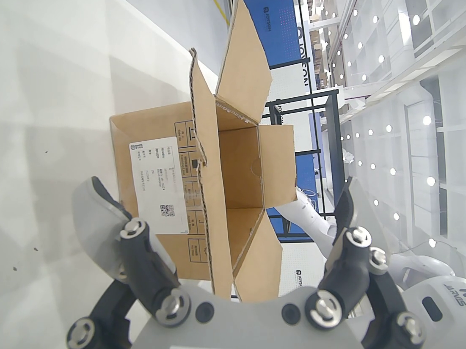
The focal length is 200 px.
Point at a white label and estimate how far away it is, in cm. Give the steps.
Position in the image: (153, 159)
Endpoints: (152, 139), (165, 234)
Size in pixels = √((165 − 152)² + (234 − 139)²) = 96 px
Actual size ≈ 12.7 cm
Distance = focal length × actual size / size in pixels = 200 × 12.7 / 96 = 26.5 cm
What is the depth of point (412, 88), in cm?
414.3
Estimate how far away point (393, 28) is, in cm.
373.9
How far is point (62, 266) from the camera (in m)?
0.207
